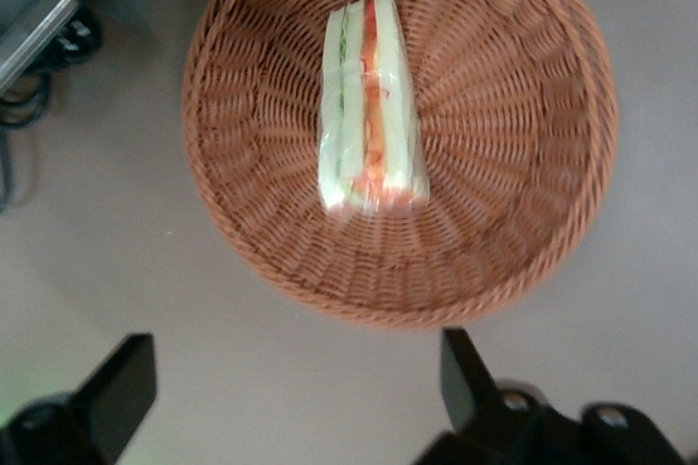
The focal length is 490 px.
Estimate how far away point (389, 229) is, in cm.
39.2
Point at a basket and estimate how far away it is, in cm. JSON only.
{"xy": [513, 80], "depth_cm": 34.0}
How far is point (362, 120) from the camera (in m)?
0.27
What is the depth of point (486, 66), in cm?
33.9
